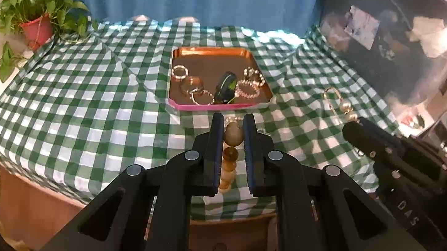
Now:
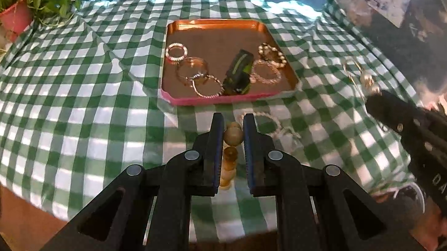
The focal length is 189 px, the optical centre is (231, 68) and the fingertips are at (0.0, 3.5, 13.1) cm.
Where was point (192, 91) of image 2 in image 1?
[191, 100]
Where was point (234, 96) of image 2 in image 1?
[221, 105]
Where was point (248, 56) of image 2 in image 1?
[232, 76]
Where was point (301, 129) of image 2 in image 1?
[271, 131]
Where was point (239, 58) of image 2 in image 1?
[225, 78]
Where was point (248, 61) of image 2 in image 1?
[232, 79]
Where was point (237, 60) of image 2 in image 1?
[224, 79]
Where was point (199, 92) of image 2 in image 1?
[196, 102]
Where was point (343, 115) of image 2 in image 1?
[308, 122]
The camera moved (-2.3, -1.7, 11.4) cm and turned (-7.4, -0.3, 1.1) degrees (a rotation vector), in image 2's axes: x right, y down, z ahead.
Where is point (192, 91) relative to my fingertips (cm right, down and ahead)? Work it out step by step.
In image 1: (191, 100)
Lens distortion: too large to triangulate
Depth by eye ≈ 31.1 cm
Right of the camera ≈ -6.6 cm
Down from the camera ≈ 3.8 cm
From the fingertips = (right, down, depth) − fingertips = (-6.6, 3.8, 31.1) − (0.0, 3.5, 13.1) = (-6.6, 0.3, 18.0) cm
Would closing now pinch that exact spot? no
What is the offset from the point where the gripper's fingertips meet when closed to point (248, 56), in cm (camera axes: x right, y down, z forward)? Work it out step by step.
In image 1: (232, 76)
Lens distortion: small
With the camera's turn undone = (232, 76) rotated by (7.4, 0.3, -1.1) degrees = (233, 52)
Shift in x = 233 − 248 = -15 px
Pixels from centre = 233 − 231 = 2 px
Depth = (focal length × move right − pixels from centre × move ahead) / shift = (189 × (-2.3) − 2 × 11.4) / (-15) = (-434.7 − 22.8) / (-15) = -457.5 / (-15) = 30.5 cm
Right of the camera = (x − centre x) × depth / focal length = (248 − 231) × 30.5 / 189 = 2.7 cm
Down from the camera = (y − centre y) × depth / focal length = (56 − 68) × 30.5 / 189 = -1.9 cm
From the fingertips = (right, down, depth) − fingertips = (2.7, -1.9, 30.5) − (0.0, 3.5, 13.1) = (2.7, -5.4, 17.4) cm
Would closing now pinch that exact spot? no
